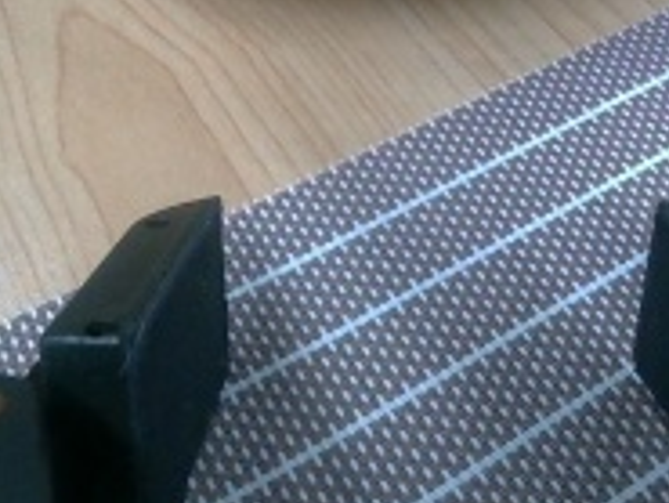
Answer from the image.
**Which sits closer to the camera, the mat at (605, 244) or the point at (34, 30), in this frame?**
The mat at (605, 244)

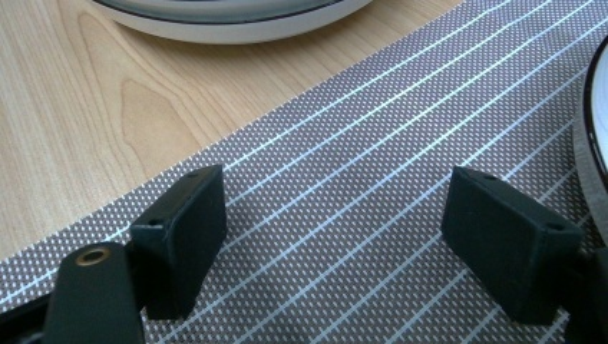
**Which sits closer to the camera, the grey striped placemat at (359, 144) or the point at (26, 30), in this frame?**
The grey striped placemat at (359, 144)

